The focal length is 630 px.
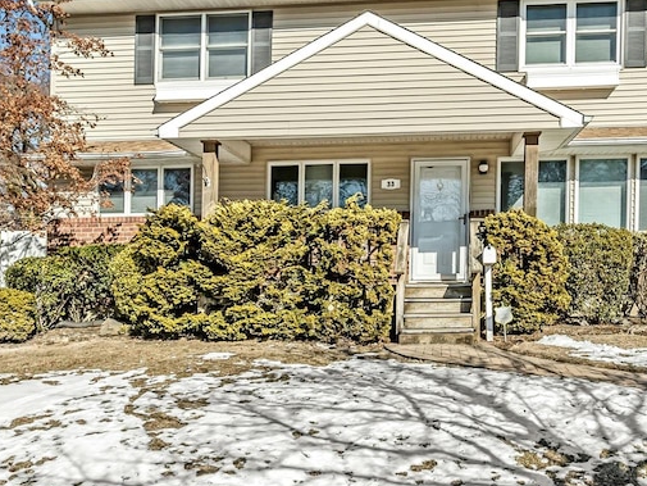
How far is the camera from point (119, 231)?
12.6 metres

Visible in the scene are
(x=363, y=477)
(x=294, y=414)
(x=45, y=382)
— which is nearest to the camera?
(x=363, y=477)

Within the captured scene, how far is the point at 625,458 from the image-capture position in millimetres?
4384

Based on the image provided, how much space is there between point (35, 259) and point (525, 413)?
28.1ft

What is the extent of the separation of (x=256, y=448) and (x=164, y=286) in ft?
16.0

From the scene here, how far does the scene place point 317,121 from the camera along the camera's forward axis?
9481 millimetres

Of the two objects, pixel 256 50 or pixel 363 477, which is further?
pixel 256 50

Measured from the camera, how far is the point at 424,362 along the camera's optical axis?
7.24 metres

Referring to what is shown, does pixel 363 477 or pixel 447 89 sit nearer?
pixel 363 477

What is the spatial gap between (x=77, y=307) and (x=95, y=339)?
1591 millimetres

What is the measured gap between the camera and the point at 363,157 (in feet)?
38.2

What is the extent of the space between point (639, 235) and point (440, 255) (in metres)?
3.46

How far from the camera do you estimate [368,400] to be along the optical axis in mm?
5652

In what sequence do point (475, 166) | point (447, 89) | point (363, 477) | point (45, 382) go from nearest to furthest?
point (363, 477), point (45, 382), point (447, 89), point (475, 166)

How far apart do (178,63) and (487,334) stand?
325 inches

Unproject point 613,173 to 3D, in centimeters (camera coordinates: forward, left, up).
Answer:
(1081, -520, 124)

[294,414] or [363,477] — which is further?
[294,414]

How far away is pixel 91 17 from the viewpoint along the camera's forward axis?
1307cm

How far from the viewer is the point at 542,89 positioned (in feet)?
36.6

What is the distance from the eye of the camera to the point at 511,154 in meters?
10.8

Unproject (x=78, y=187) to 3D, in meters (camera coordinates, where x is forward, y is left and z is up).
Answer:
(11.03, 4.08, 0.97)

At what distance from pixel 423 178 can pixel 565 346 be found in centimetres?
456

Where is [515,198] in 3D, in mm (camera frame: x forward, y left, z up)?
(11234, -3531, 826)
